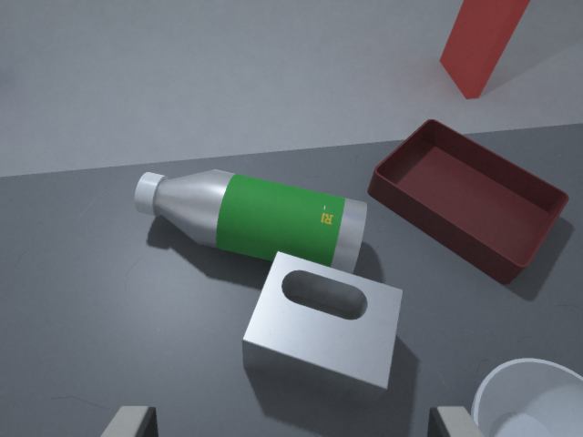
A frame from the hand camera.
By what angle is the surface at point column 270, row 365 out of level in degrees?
90°
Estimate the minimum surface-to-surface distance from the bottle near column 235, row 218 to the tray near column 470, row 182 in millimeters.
39 millimetres
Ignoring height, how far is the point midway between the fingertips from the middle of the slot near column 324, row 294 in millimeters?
85 millimetres
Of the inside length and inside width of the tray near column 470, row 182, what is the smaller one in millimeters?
91 millimetres
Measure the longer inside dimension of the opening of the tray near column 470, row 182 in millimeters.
127 millimetres
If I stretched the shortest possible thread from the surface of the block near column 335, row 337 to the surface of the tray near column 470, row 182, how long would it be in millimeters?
85 millimetres
